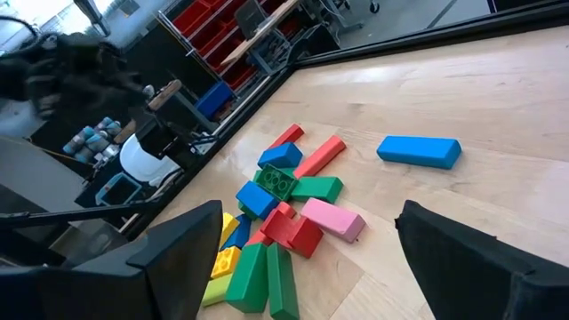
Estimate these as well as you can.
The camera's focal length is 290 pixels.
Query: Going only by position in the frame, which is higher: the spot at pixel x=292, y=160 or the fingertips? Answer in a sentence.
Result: In the frame, the spot at pixel x=292, y=160 appears higher than the fingertips.
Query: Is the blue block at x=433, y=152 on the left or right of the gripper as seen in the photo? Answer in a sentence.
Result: To reach the blue block at x=433, y=152, the hand has to go right.
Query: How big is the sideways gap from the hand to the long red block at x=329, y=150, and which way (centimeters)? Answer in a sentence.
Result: The lateral move that lines the hand up with the long red block at x=329, y=150 is 4.4 centimeters to the right.
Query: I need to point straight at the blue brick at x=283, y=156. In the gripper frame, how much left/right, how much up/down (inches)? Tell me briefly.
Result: Go 0.6 inches to the left and 3.1 inches down.
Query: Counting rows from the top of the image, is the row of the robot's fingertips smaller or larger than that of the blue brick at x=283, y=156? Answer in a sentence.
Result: The row number is larger for the robot's fingertips.
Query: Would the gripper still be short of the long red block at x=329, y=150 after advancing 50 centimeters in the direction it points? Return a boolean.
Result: false
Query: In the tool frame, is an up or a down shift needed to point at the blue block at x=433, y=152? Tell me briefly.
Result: Move down.
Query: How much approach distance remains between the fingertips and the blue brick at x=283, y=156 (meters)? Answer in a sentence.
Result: Counting only the direction the gripper points, the blue brick at x=283, y=156 is ahead of the jaw tips by 0.286 meters.
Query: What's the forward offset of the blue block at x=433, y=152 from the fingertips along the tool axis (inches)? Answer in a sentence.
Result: Only counting the approach direction, the blue block at x=433, y=152 is forward of the fingertip plane by 5.6 inches.
